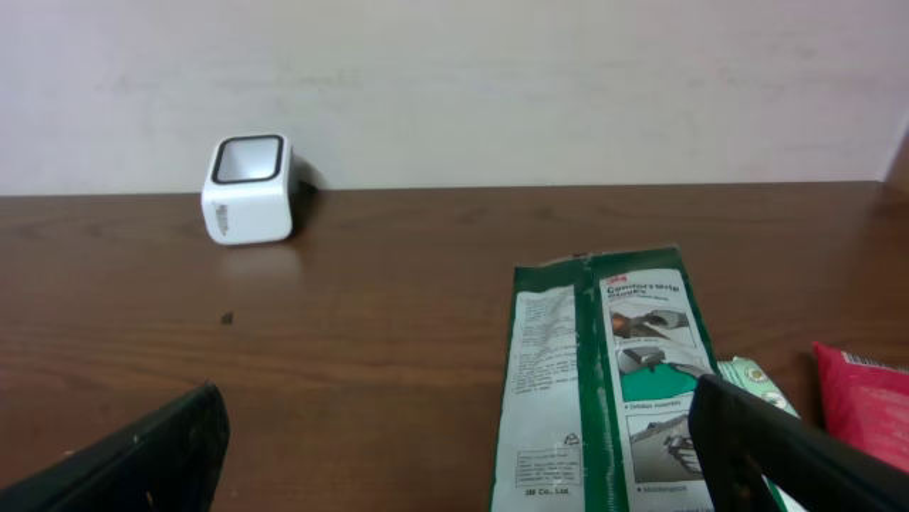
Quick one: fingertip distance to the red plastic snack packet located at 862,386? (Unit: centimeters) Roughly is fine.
30cm
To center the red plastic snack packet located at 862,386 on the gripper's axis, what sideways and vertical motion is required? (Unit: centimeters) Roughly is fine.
right: 24cm, then down: 11cm
